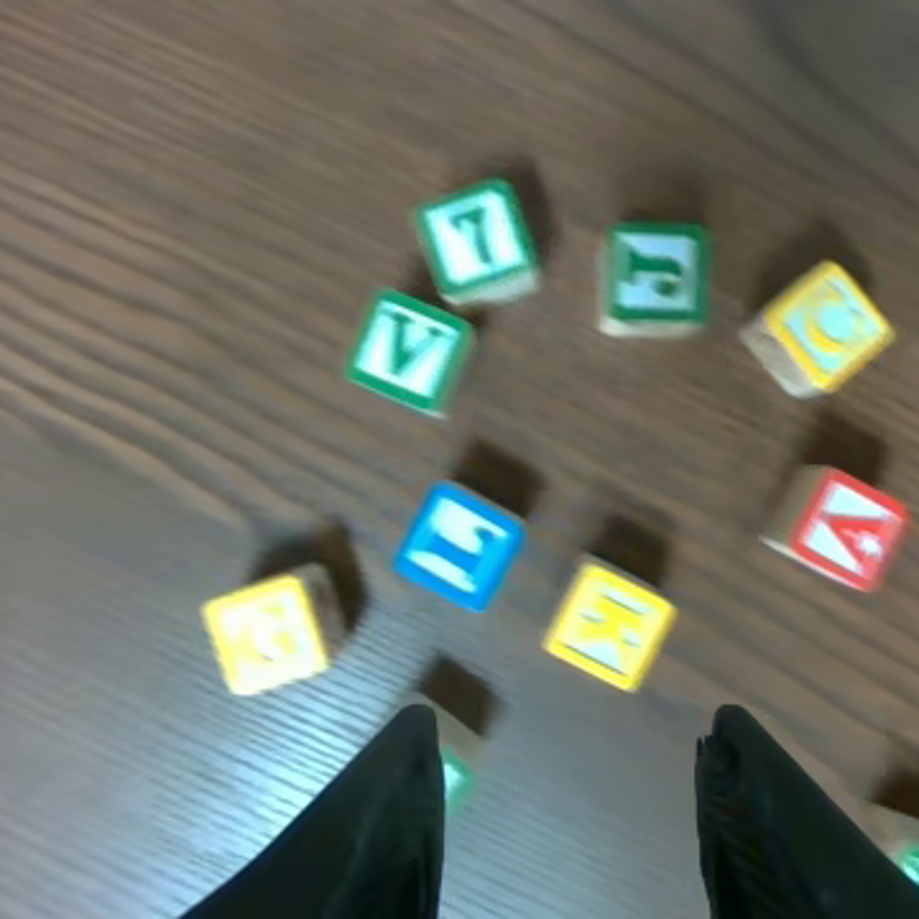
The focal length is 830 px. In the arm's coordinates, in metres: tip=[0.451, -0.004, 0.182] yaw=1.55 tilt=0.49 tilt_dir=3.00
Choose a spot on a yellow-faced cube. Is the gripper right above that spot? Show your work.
Yellow-faced cube: at (613, 624)
Spot straight below the gripper: (527, 574)
Offset right in the picture ~ 0.026 m
Offset up in the picture ~ -0.011 m
Picture right, in the arm's axes = (cos(yaw), sin(yaw)) = (cos(1.55), sin(1.55)) = (0.021, 1.000)
Picture up, in the arm's axes = (-sin(yaw), cos(yaw)) = (-1.000, 0.021)
Move = offset right * picture right + offset up * picture up = 0.026 * (0.021, 1.000) + (-0.011) * (-1.000, 0.021) = (0.012, 0.026) m
New position = tip + move = (0.451, -0.004) + (0.012, 0.026) = (0.463, 0.022) m
Length of the move = sqrt(0.012**2 + 0.026**2) = 0.029 m
Lined up (within 0.02 m)? 0.029 >= 0.02, so no
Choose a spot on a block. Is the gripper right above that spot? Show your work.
Block: at (818, 333)
Spot straight below the gripper: (527, 574)
Offset right in the picture ~ 0.088 m
Offset up in the picture ~ 0.078 m
Picture right, in the arm's axes = (cos(yaw), sin(yaw)) = (cos(1.55), sin(1.55)) = (0.021, 1.000)
Picture up, in the arm's axes = (-sin(yaw), cos(yaw)) = (-1.000, 0.021)
Move = offset right * picture right + offset up * picture up = 0.088 * (0.021, 1.000) + 0.078 * (-1.000, 0.021) = (-0.076, 0.090) m
New position = tip + move = (0.451, -0.004) + (-0.076, 0.090) = (0.375, 0.086) m
Length of the move = sqrt((-0.076)**2 + 0.090**2) = 0.118 m
Lined up (within 0.02 m)? 0.118 >= 0.02, so no
